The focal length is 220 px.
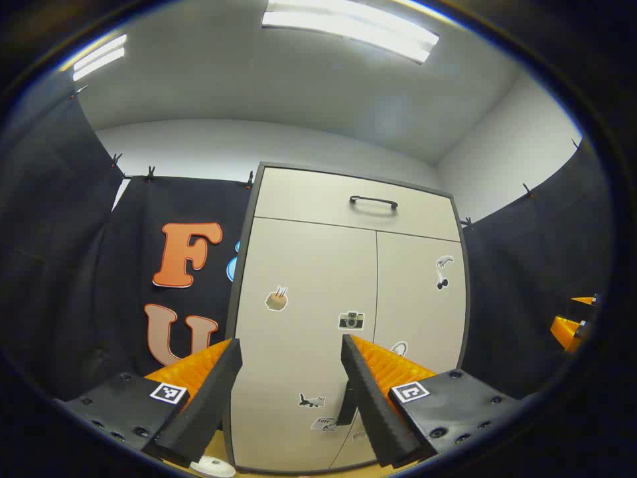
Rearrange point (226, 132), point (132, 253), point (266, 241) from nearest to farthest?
point (266, 241)
point (132, 253)
point (226, 132)

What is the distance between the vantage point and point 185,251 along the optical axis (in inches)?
29.77

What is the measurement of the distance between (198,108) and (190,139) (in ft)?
1.687

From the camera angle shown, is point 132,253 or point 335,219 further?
point 132,253

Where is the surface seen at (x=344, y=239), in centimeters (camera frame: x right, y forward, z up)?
(5.1, 42.1, -0.2)

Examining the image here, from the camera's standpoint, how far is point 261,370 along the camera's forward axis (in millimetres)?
297

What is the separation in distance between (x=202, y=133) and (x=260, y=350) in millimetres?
2215

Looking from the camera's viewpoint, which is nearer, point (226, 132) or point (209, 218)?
point (209, 218)

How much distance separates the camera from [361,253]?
0.414 meters

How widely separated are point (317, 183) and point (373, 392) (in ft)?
1.510

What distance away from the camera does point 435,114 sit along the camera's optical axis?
1566 millimetres

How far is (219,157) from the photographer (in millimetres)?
1588

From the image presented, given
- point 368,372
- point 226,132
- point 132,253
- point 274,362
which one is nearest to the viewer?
point 368,372

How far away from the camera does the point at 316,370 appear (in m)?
0.313

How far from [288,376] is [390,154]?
245.7cm

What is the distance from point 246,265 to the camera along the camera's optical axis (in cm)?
37.1

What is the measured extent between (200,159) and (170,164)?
0.291 m

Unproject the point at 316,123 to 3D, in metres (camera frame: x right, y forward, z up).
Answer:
(0.024, 1.983, 1.417)

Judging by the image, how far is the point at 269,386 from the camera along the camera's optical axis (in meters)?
0.285

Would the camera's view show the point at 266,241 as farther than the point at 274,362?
Yes

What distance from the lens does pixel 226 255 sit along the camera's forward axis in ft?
2.639

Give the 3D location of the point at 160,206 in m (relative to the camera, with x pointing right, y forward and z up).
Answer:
(-0.741, 0.790, 0.183)

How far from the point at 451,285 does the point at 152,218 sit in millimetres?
1132
